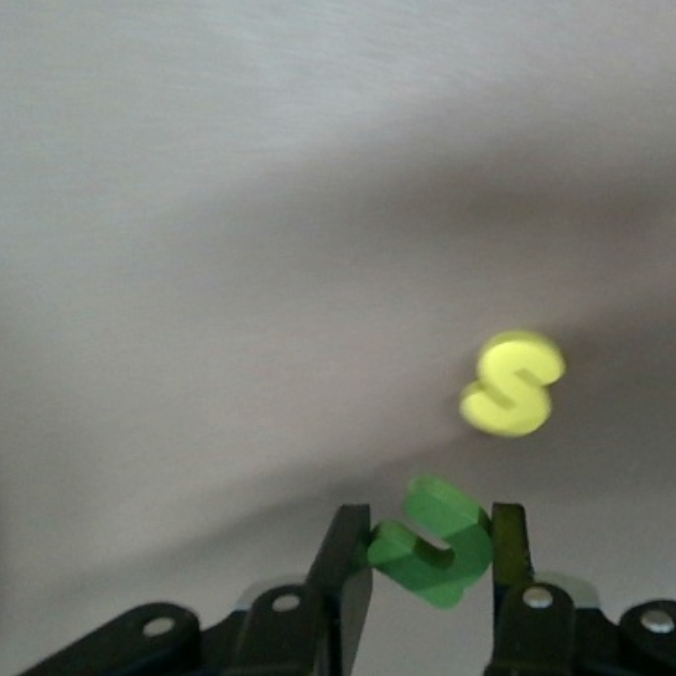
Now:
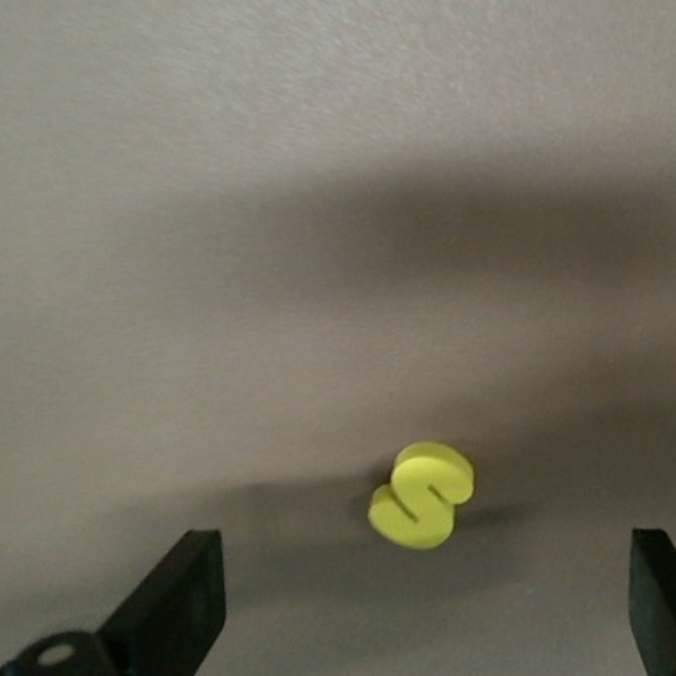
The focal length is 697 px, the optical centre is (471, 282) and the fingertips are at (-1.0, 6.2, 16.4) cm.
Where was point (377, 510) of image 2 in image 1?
[470, 405]
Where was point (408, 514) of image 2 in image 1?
[502, 403]
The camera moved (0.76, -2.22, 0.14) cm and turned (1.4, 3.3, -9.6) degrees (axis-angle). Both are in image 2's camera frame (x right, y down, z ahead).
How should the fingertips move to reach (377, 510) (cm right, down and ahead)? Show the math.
Match in image 1: (470, 405)
Lens distortion: small
Corrected for the turn = (470, 405) rotated by (-1.4, -3.3, 9.6) degrees = (408, 418)
Parallax in y = 418 - 510 = -92 px
Pixels from centre = 418 - 282 = 136 px
Depth = (focal length × move down - pixels from centre × move ahead) / parallax = (697 × (-2.22) - 136 × 0.14) / (-92) = (-1547.34 - 19.04) / (-92) = -1566.38 / (-92) = 17.0 cm
Right of the camera = (x - centre x) × depth / focal length = (377 - 471) × 17.0 / 697 = -2.3 cm
Down from the camera = (y - centre y) × depth / focal length = (510 - 282) × 17.0 / 697 = 5.6 cm
Offset = (right, down, depth) - fingertips = (-2.3, 5.6, 17.0) - (-1.0, 6.2, 16.4) = (-1.3, -0.6, 0.6) cm
Between the fingers? maybe
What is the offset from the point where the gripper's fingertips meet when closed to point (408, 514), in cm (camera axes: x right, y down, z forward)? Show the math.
Match in image 1: (502, 403)
Lens distortion: small
Corrected for the turn = (502, 403) rotated by (-1.4, -3.3, 9.6) degrees = (440, 421)
Parallax in y = 421 - 514 = -93 px
Pixels from centre = 421 - 282 = 139 px
Depth = (focal length × move down - pixels from centre × move ahead) / parallax = (697 × (-2.22) - 139 × 0.14) / (-93) = (-1547.34 - 19.46) / (-93) = -1566.8 / (-93) = 16.8 cm
Right of the camera = (x - centre x) × depth / focal length = (408 - 471) × 16.8 / 697 = -1.5 cm
Down from the camera = (y - centre y) × depth / focal length = (514 - 282) × 16.8 / 697 = 5.6 cm
Offset = (right, down, depth) - fingertips = (-1.5, 5.6, 16.8) - (-1.0, 6.2, 16.4) = (-0.5, -0.6, 0.4) cm
Between the fingers? maybe
